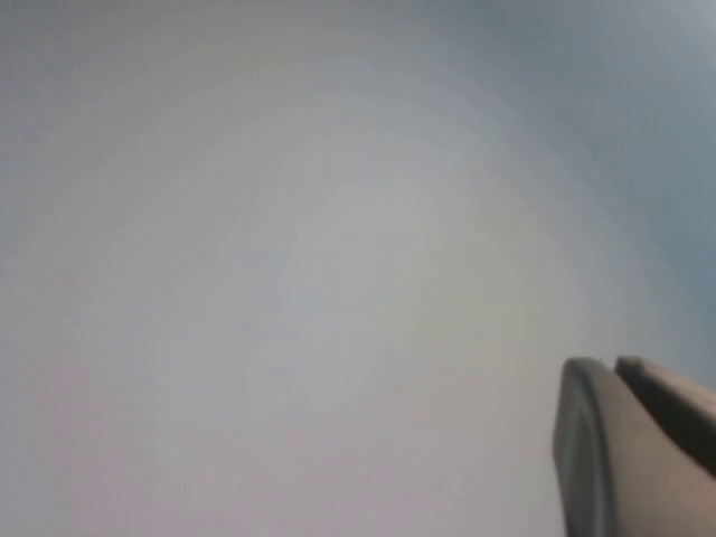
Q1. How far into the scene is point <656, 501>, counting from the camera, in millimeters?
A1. Around 71 mm

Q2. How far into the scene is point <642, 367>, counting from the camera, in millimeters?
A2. Around 108 mm

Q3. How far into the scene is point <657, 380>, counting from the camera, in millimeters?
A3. Around 102 mm

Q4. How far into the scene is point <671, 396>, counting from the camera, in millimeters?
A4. Around 96 mm

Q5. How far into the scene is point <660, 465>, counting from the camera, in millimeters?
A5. Around 79 mm

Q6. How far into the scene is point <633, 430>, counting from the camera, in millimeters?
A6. Around 88 mm

